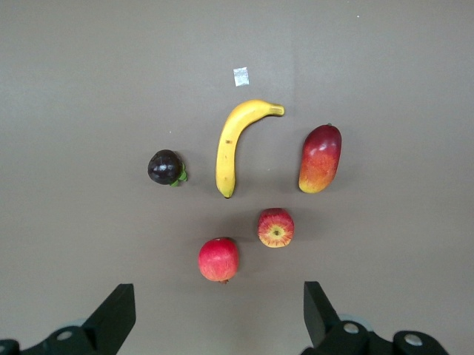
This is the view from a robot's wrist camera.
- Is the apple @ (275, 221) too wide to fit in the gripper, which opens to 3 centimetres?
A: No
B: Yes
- B
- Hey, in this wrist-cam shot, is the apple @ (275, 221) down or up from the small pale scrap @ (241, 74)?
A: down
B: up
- A
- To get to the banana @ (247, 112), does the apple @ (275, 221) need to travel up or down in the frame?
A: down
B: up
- B
